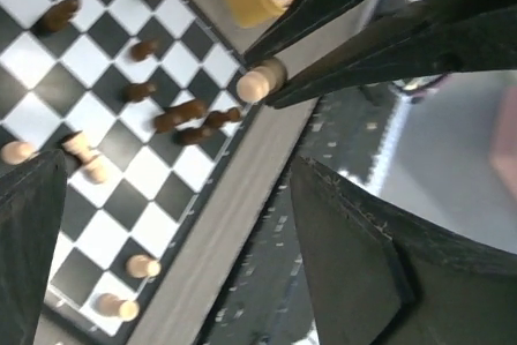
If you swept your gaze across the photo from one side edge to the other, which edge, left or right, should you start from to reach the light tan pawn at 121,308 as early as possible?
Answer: left
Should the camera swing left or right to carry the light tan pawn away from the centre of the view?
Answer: right
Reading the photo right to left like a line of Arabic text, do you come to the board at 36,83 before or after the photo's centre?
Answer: after
